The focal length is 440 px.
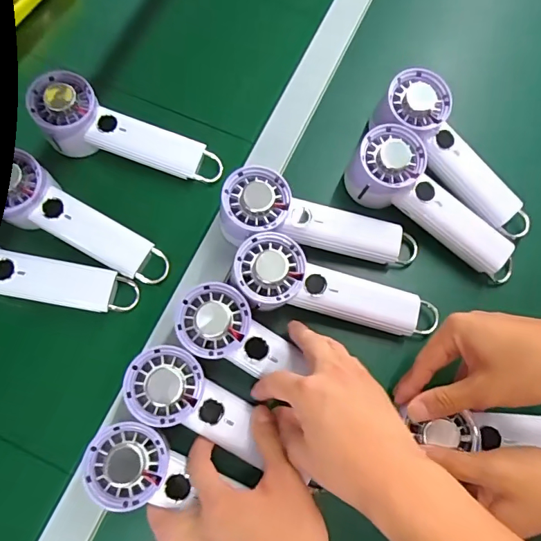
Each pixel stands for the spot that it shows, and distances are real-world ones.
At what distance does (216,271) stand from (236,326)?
0.09 m

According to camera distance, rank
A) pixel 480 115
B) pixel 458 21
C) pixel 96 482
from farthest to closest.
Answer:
pixel 480 115, pixel 458 21, pixel 96 482

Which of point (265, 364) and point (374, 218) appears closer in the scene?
point (265, 364)

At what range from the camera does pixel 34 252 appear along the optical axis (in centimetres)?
42.9

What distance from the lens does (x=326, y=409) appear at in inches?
11.77

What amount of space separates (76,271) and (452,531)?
1.219 ft

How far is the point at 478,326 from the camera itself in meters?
0.33

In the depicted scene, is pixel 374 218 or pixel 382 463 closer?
pixel 382 463

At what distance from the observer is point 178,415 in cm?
36.1

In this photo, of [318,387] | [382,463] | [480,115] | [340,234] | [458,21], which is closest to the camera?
[382,463]

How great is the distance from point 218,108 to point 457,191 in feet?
2.68

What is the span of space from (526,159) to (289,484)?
2.224 feet

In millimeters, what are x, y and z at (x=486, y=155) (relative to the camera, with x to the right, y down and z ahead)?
(368, -197, 754)

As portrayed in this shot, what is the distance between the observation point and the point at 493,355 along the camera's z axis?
0.31 metres

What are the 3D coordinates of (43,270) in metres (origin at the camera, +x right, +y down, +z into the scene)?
(-0.217, 0.000, 0.421)

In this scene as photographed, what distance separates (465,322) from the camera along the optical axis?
337 millimetres

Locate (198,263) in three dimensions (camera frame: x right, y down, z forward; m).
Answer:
(-0.074, -0.007, 0.450)

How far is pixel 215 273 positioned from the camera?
1.494 feet

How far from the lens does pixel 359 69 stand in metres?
0.70

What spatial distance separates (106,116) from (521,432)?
1.607ft

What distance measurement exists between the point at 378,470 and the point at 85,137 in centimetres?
40.6

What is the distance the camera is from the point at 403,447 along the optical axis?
11.28 inches
